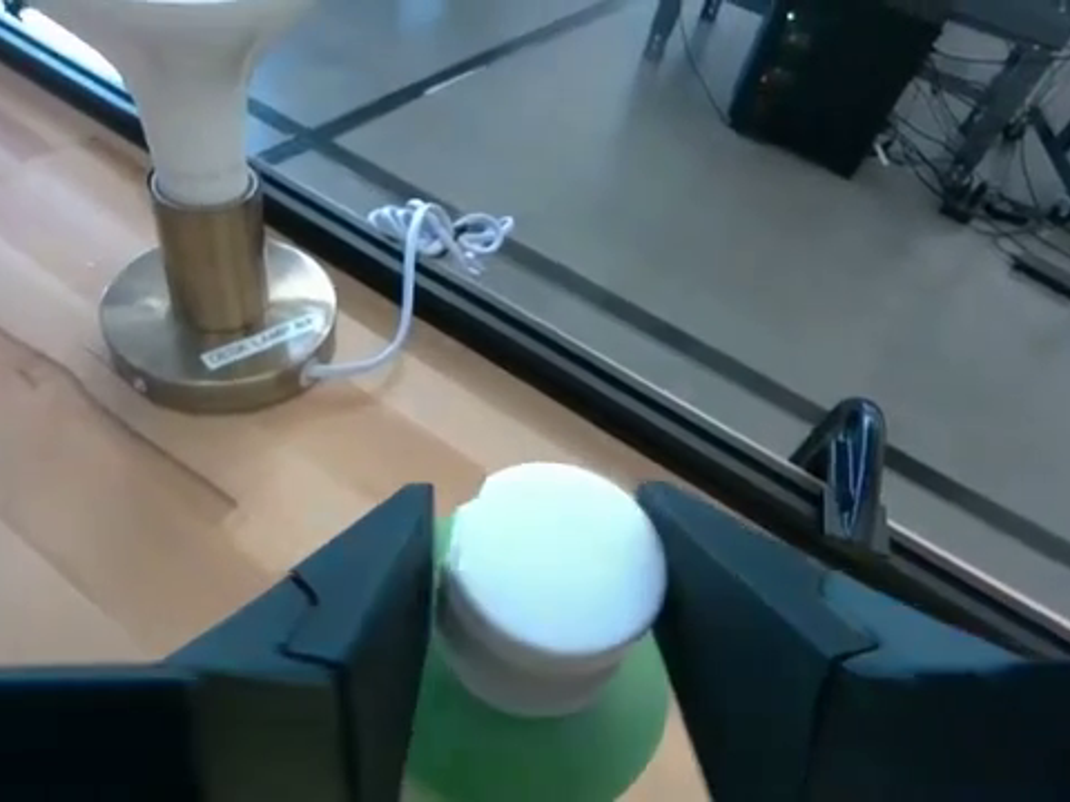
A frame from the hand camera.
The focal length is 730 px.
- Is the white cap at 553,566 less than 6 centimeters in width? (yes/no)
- yes
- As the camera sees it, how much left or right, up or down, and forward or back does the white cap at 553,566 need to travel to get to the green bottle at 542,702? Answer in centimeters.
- 0.1 centimeters left / 1.8 centimeters down / 0.4 centimeters forward
